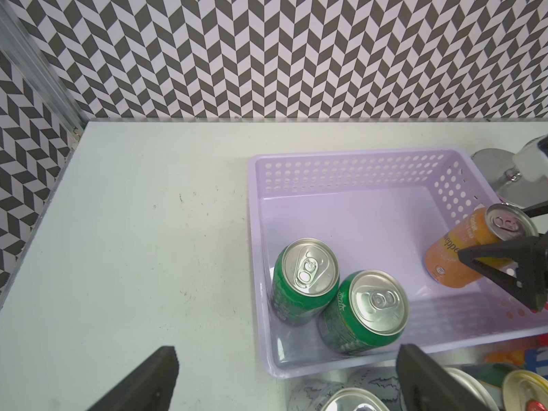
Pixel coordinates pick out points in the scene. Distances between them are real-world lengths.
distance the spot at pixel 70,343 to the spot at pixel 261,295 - 9.6 in
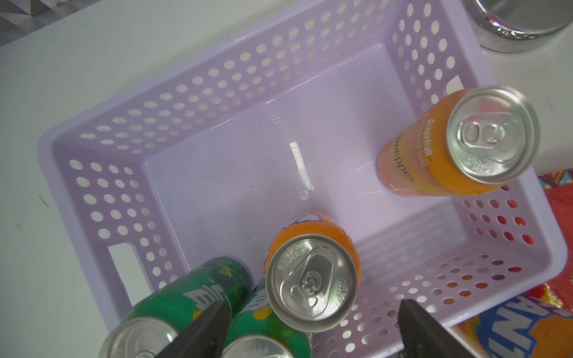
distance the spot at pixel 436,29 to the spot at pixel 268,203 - 8.5 in
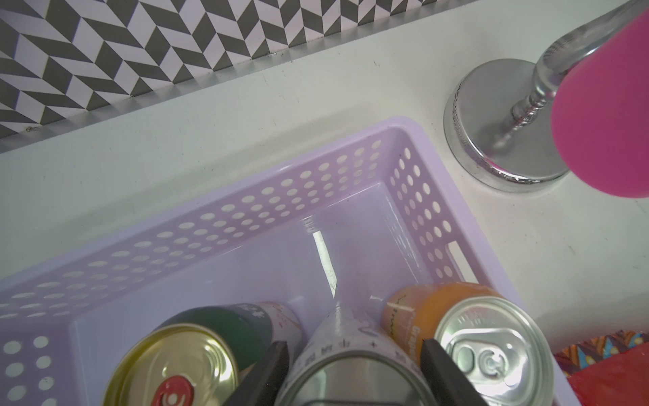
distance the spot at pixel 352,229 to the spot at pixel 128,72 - 11.5 in
